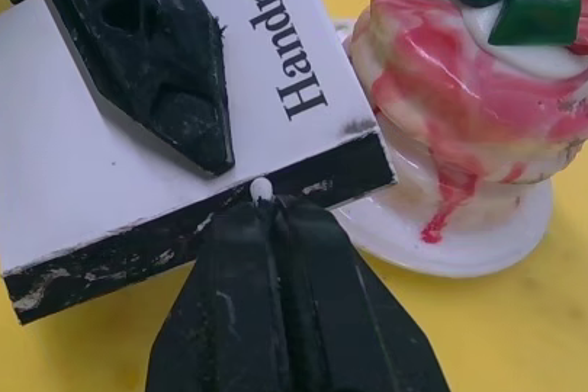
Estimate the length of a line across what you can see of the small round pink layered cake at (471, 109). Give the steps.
Physical size ~ 7.3 cm
Edge pixels: (370, 8), (541, 179)
Size in the image = sqrt((541 - 370)**2 + (179 - 8)**2) = 242 px
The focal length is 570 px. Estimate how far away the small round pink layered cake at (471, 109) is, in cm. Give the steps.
Distance from the camera = focal length * physical size / size in the image = 570 * 7.3 / 242 = 17.2 cm
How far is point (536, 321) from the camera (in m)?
0.20
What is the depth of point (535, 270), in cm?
20.8
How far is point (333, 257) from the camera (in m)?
0.07
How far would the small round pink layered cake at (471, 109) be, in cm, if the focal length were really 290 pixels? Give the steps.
Distance from the camera = focal length * physical size / size in the image = 290 * 7.3 / 242 = 8.7 cm
